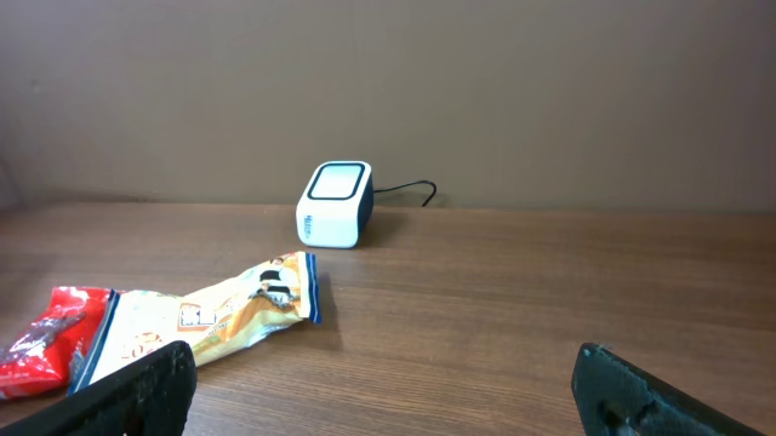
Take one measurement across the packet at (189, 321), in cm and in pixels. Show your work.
Physical span: about 20.8 cm
Endpoints: (94, 342), (318, 293)
Span in the image = sqrt((318 - 94)^2 + (342 - 293)^2) = 229 px
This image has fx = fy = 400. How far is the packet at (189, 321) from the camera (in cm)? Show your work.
Distance = focal length * physical span / span in the image = 400 * 20.8 / 229 = 36.3 cm
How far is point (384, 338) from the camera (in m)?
0.370
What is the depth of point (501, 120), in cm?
56.3
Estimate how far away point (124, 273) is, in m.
0.532
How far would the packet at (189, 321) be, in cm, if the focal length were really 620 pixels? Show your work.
Distance = focal length * physical span / span in the image = 620 * 20.8 / 229 = 56.3 cm
